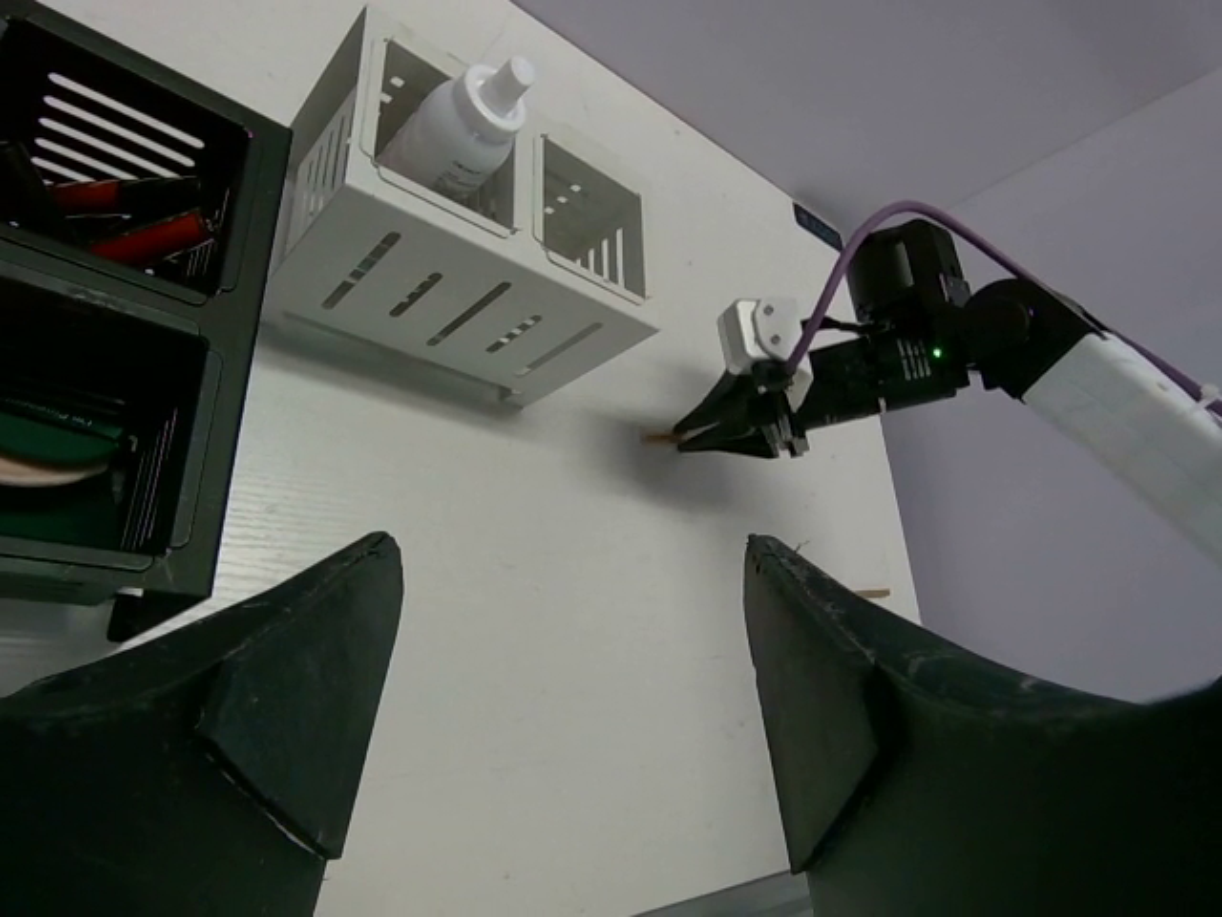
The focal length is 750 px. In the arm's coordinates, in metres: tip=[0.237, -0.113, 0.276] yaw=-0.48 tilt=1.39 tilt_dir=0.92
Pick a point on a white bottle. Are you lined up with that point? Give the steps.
White bottle: at (455, 142)
Where the gripper would land if it went straight down: (169, 691)
Offset right in the image ≈ 0.026 m
Offset up in the image ≈ 0.228 m
Image right, in the arm's axes = (cos(yaw), sin(yaw)) = (cos(-0.48), sin(-0.48)) = (0.887, -0.462)
Image up, in the arm's axes = (-sin(yaw), cos(yaw)) = (0.462, 0.887)
Move = offset right × image right + offset up × image up = 0.026 × (0.887, -0.462) + 0.228 × (0.462, 0.887) = (0.128, 0.190) m
Goal = tip + move = (0.237, -0.113) + (0.128, 0.190) = (0.365, 0.077) m
Length of the move = √(0.128² + 0.190²) = 0.229 m
Lined up (within 0.02 m)? 0.229 ≥ 0.02, so no
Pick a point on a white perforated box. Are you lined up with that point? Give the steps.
White perforated box: at (516, 287)
Where the gripper would land if it went straight down: (169, 691)
Offset right in the image ≈ 0.088 m
Offset up in the image ≈ 0.198 m
Image right, in the arm's axes = (cos(yaw), sin(yaw)) = (cos(-0.48), sin(-0.48)) = (0.887, -0.462)
Image up, in the arm's axes = (-sin(yaw), cos(yaw)) = (0.462, 0.887)
Move = offset right × image right + offset up × image up = 0.088 × (0.887, -0.462) + 0.198 × (0.462, 0.887) = (0.170, 0.135) m
Goal = tip + move = (0.237, -0.113) + (0.170, 0.135) = (0.407, 0.022) m
Length of the move = √(0.170² + 0.135²) = 0.217 m
Lined up (within 0.02 m)? 0.217 ≥ 0.02, so no
